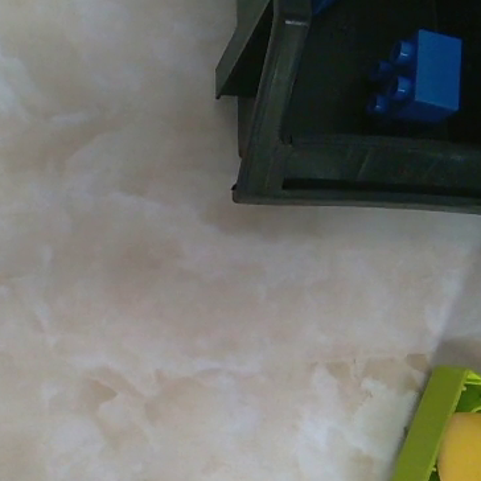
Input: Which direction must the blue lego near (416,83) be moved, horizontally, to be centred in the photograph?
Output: Left
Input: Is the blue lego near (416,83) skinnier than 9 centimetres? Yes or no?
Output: Yes
